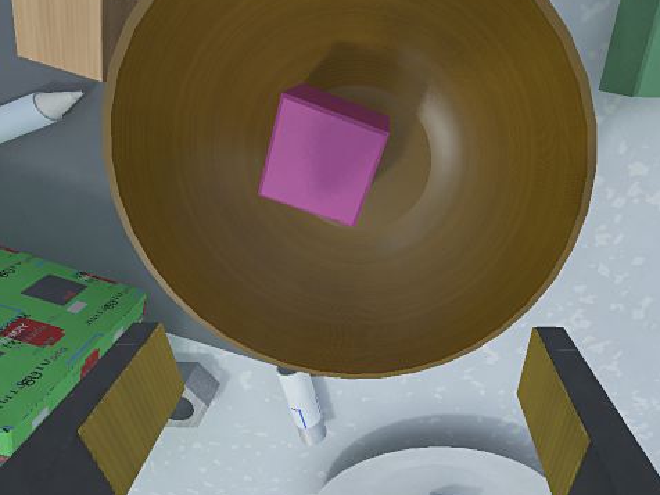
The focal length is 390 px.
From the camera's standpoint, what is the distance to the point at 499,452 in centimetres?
28.0

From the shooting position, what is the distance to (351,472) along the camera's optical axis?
0.911ft

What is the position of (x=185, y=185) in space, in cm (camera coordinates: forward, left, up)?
(18.0, 6.2, 2.7)

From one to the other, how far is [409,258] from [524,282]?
0.061 meters

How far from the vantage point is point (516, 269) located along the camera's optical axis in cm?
16.3

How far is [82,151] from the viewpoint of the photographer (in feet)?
0.702

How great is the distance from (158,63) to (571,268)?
21.7 centimetres

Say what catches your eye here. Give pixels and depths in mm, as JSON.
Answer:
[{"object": "block", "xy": [323, 153], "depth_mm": 149}, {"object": "battery", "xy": [302, 405], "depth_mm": 254}, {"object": "marker", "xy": [0, 125], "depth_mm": 199}, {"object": "bowl", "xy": [393, 51], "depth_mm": 163}, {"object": "cube", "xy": [67, 18], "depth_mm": 156}, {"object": "nut", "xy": [196, 393], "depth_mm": 259}]

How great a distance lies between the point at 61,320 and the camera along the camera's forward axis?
0.704 feet

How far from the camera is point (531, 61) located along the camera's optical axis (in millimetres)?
129

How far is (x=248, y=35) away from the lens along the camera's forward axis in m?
0.156

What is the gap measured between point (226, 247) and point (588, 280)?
0.645 feet

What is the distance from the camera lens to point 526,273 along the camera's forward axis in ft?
0.519

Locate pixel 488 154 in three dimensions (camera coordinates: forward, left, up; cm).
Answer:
(17.0, -7.2, 4.2)
